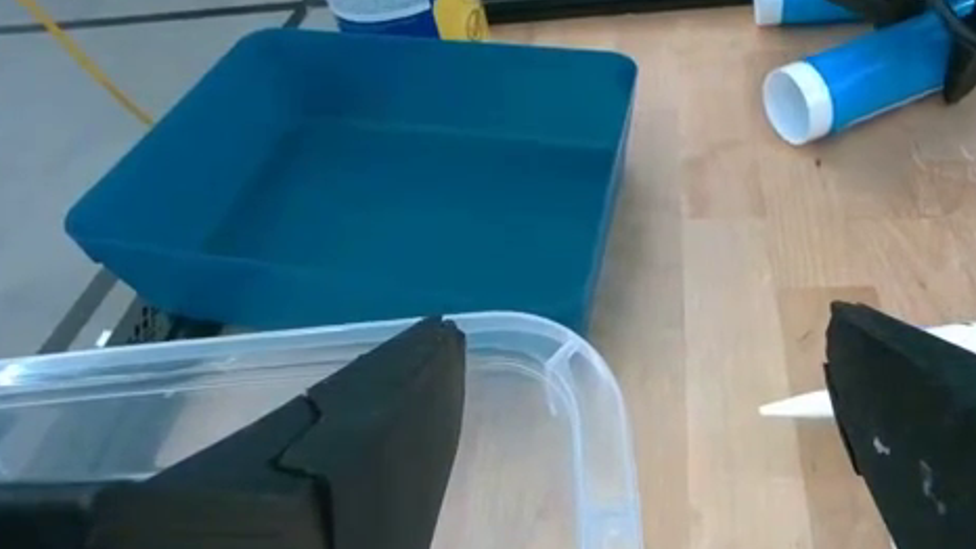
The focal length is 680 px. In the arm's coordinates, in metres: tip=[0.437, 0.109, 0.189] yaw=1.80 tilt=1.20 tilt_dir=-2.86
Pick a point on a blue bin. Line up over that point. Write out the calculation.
Blue bin: at (369, 181)
Spot straight below the gripper: below the image
Offset right in the image ≈ -0.170 m
Offset up in the image ≈ 0.266 m
Image right, in the arm's axes = (cos(yaw), sin(yaw)) = (cos(1.80), sin(1.80)) = (-0.227, 0.974)
Image up, in the arm's axes = (-sin(yaw), cos(yaw)) = (-0.974, -0.227)
Move = offset right · image right + offset up · image up = -0.170 · (-0.227, 0.974) + 0.266 · (-0.974, -0.227) = (-0.220, -0.226) m
Target = tip + move = (0.437, 0.109) + (-0.220, -0.226) = (0.217, -0.117) m
Distance to move = √((-0.220)² + (-0.226)²) = 0.315 m
Lined up to begin with (within 0.02 m)? 0.315 ≥ 0.02, so no
